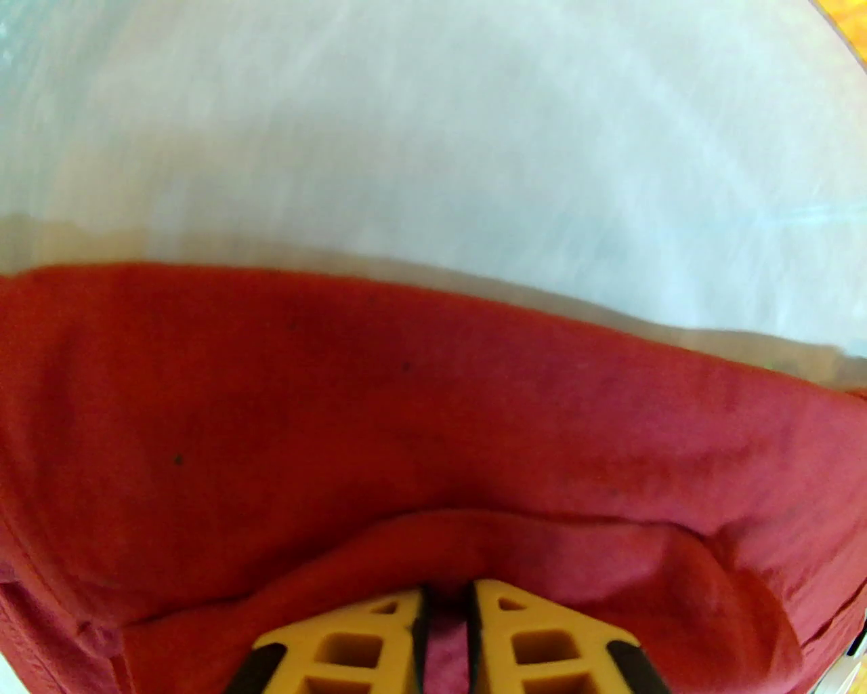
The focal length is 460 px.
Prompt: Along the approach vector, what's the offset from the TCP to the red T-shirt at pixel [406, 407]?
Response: approx. 11 millimeters

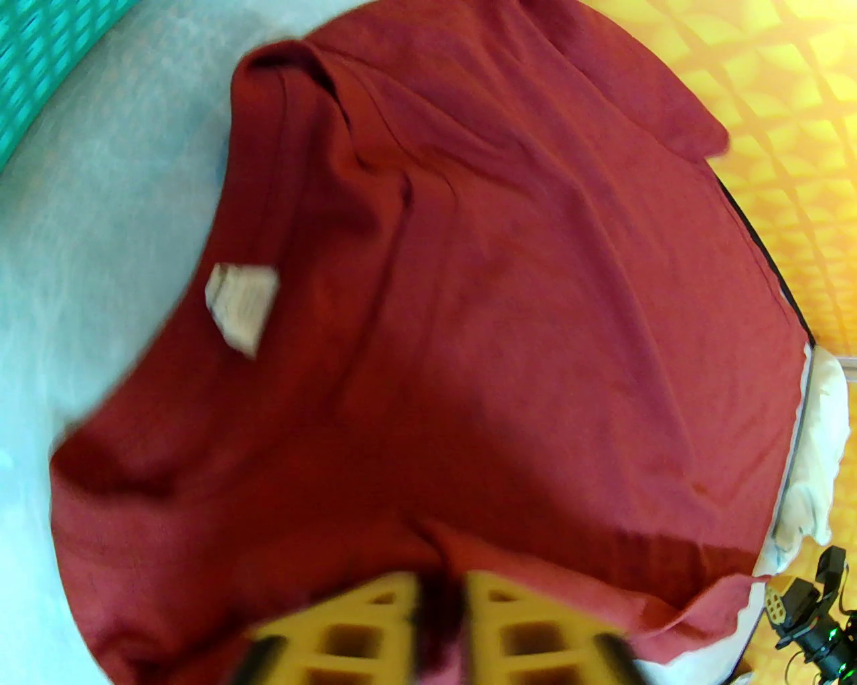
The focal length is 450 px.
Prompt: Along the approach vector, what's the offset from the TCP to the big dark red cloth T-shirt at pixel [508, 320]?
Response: approx. 111 millimeters

